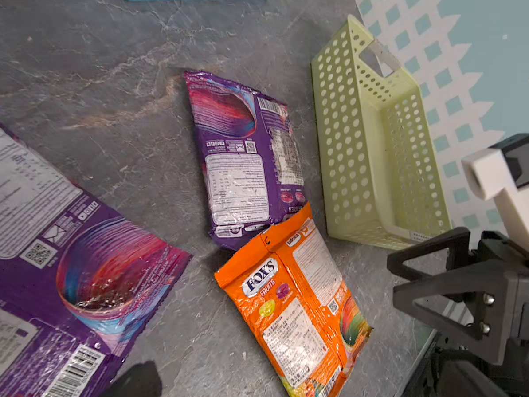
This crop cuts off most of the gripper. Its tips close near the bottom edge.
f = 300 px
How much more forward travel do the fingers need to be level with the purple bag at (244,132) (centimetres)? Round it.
24 centimetres.

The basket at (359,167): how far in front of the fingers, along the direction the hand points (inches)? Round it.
11 inches.

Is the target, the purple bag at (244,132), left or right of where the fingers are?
Left.

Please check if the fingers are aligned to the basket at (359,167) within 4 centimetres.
No.

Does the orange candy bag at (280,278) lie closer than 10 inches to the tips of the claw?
Yes.

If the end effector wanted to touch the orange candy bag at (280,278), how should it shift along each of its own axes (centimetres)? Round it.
Left: 1 centimetre, down: 9 centimetres and forward: 17 centimetres.

